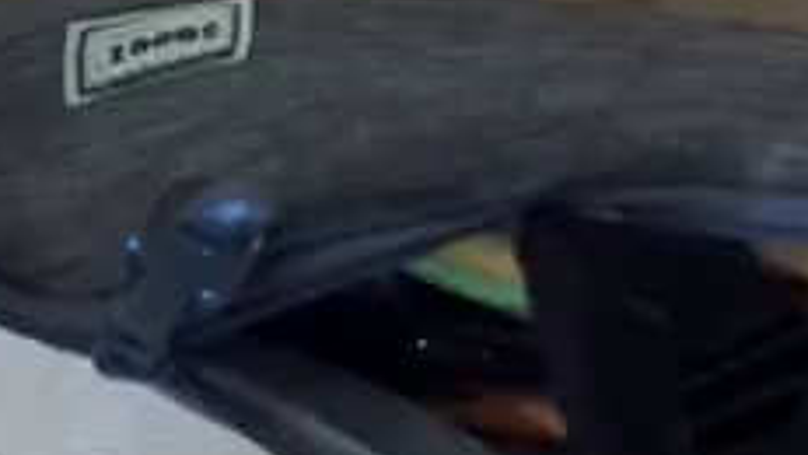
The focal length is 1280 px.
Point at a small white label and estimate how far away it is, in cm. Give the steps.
Pixel: (138, 47)
Edge pixels: (68, 65), (250, 31)
Apparent size = sqrt((250 - 68)**2 + (65 - 31)**2) = 185 px
Actual size ~ 3.6 cm
Depth = focal length * actual size / apparent size = 1280 * 3.6 / 185 = 24.9 cm
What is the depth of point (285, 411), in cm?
21.8
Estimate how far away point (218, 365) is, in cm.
21.6
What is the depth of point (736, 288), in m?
0.15
